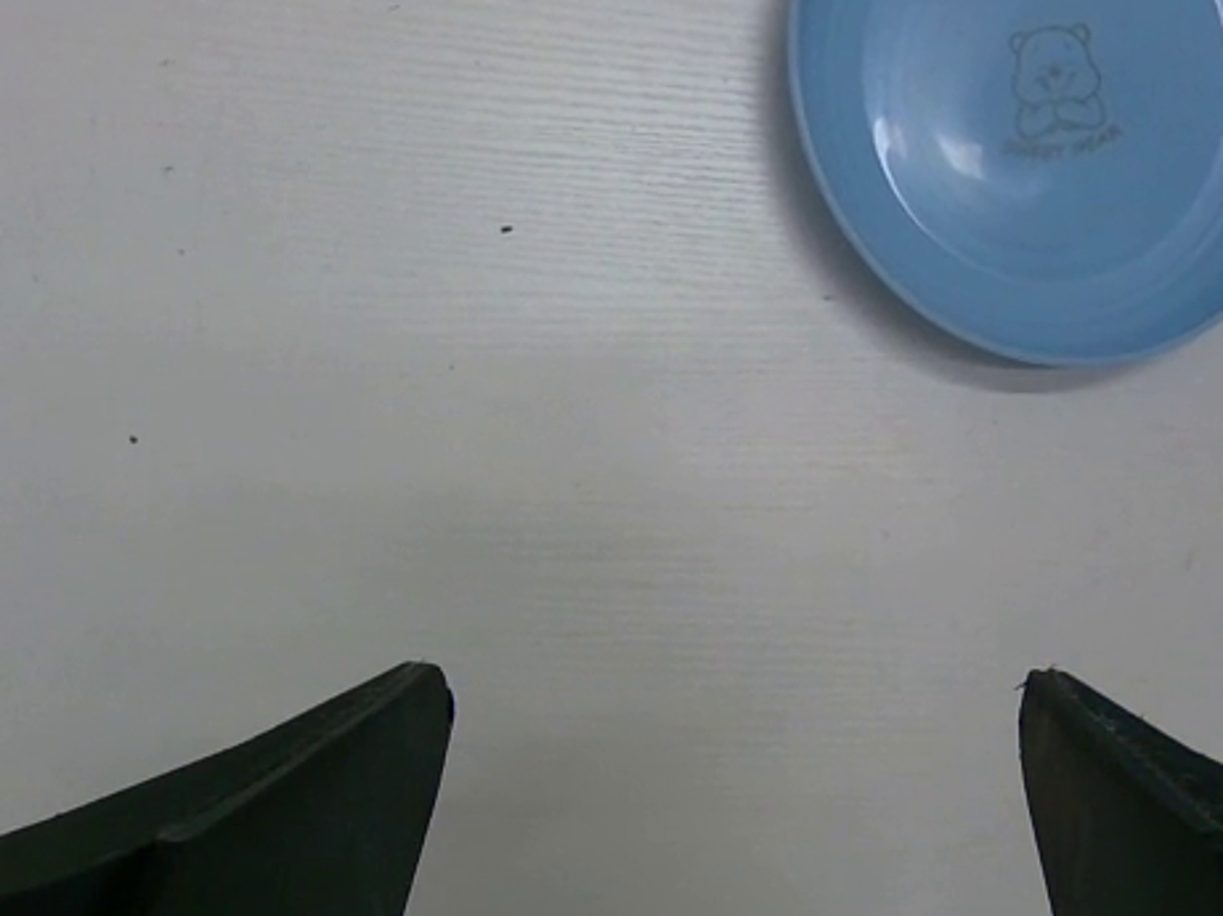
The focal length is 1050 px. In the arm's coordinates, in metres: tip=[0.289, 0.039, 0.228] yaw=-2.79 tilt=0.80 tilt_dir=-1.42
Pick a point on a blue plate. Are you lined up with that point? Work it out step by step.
Blue plate: pixel (1065, 131)
Going straight down, the gripper lands at: (628, 560)
Offset right in the image ≈ 0.154 m
Offset up in the image ≈ 0.150 m
Image right, in the arm's axes = (cos(yaw), sin(yaw)) = (cos(-2.79), sin(-2.79)) = (-0.939, -0.344)
Image up, in the arm's axes = (-sin(yaw), cos(yaw)) = (0.344, -0.939)
Move = offset right · image right + offset up · image up = 0.154 · (-0.939, -0.344) + 0.150 · (0.344, -0.939) = (-0.093, -0.194) m
Goal = tip + move = (0.289, 0.039) + (-0.093, -0.194) = (0.196, -0.155) m
Distance to move = √((-0.093)² + (-0.194)²) = 0.215 m
Lined up (within 0.02 m)? 0.215 ≥ 0.02, so no
